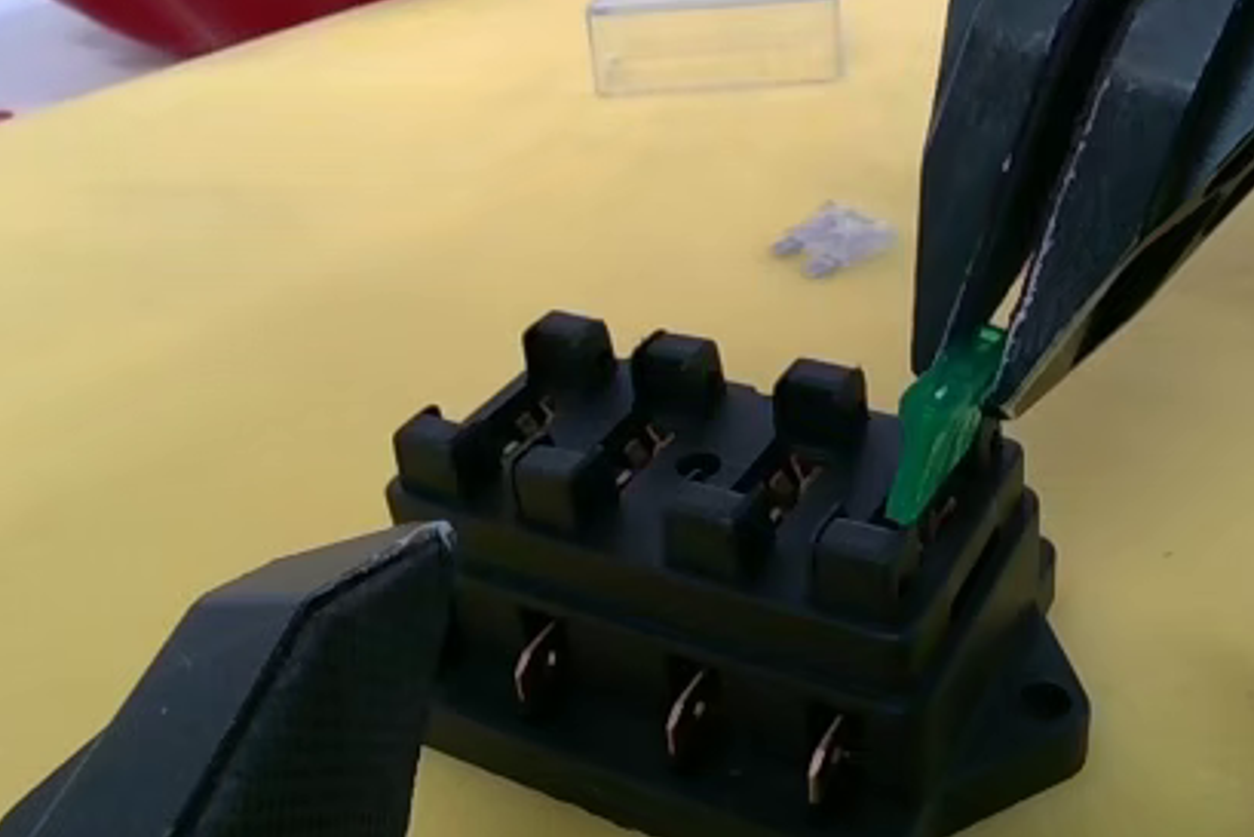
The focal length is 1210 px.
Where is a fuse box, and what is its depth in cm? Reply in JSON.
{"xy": [728, 611], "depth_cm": 11.9}
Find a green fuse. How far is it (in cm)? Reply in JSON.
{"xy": [936, 430], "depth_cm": 11.3}
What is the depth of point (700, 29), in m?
0.320
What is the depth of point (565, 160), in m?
0.290
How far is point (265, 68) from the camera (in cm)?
37.9
